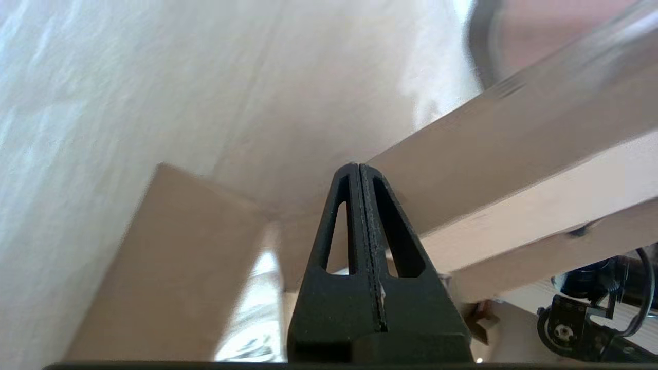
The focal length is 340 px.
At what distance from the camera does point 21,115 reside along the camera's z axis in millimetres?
208

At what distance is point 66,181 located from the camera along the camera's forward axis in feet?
0.744

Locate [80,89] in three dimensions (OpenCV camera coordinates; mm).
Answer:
(-172, -69, 229)

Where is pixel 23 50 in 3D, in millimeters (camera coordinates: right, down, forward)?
(-188, -85, 204)

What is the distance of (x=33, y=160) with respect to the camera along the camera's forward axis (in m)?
0.213

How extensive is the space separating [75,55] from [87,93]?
2.4 cm

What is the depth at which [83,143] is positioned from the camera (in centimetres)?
23.3

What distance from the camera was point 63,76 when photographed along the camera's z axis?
0.221 metres

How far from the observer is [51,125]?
219mm

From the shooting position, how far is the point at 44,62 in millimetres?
213

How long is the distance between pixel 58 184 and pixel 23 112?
0.048 m

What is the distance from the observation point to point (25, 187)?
8.30 inches

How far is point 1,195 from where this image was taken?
0.668ft

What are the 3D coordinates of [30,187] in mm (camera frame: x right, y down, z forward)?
(-192, -1, 212)
